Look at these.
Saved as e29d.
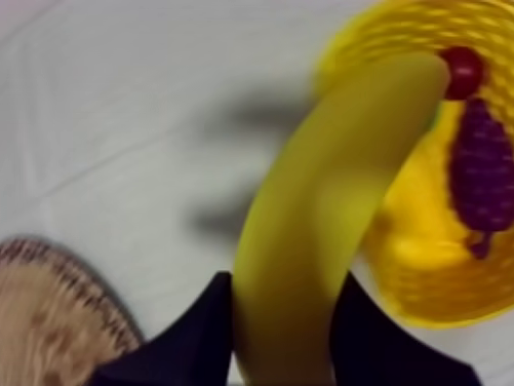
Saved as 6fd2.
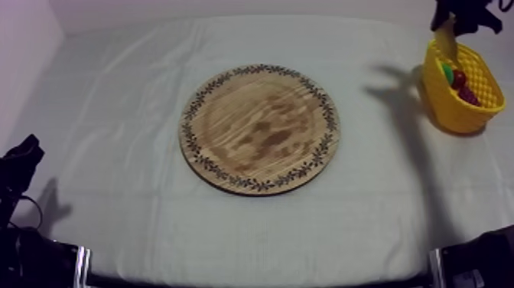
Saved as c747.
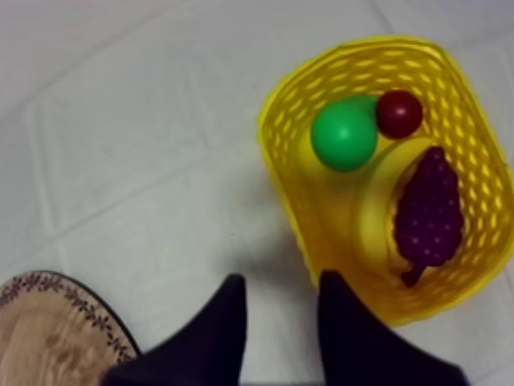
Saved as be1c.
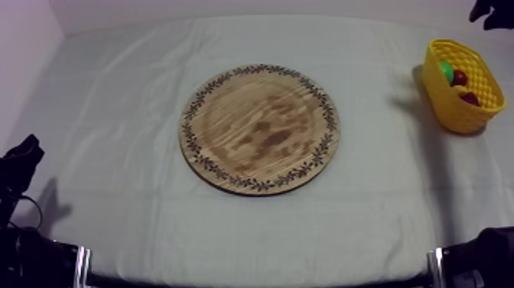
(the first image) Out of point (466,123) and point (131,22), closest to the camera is point (466,123).
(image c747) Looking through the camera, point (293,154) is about 38 centimeters away.
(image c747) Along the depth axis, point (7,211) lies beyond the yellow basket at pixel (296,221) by 18 centimeters.
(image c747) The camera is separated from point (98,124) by 45 centimeters.
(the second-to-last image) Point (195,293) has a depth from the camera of 40 centimeters.
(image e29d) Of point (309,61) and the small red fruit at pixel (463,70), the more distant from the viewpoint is point (309,61).
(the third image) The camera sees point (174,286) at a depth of 41 centimeters.
